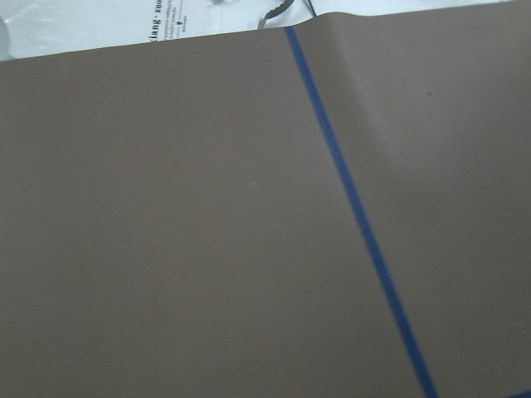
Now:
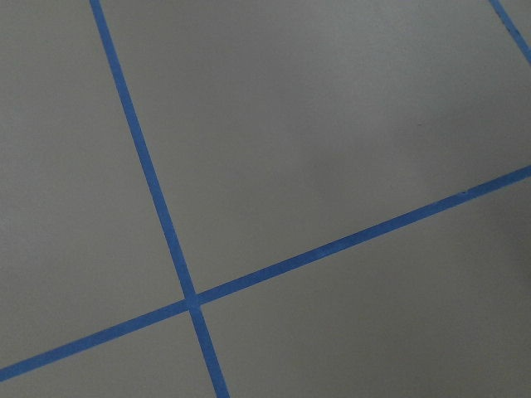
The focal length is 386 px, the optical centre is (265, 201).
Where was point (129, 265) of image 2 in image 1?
out of view
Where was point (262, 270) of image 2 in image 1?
out of view
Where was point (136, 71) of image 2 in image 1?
out of view
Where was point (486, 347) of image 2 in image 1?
out of view
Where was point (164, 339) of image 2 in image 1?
out of view
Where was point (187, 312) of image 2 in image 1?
out of view
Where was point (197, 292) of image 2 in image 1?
out of view
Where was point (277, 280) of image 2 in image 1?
out of view
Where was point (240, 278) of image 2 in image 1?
out of view
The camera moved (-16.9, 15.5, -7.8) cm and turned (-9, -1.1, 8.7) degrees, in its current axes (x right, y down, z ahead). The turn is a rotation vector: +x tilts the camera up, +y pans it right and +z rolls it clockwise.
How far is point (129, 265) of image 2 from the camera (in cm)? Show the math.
Match in image 1: out of view, so can't triangulate
Estimated depth ≈ 33.7 cm
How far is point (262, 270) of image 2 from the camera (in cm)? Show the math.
Match in image 1: out of view, so can't triangulate
Estimated depth ≈ 33.7 cm
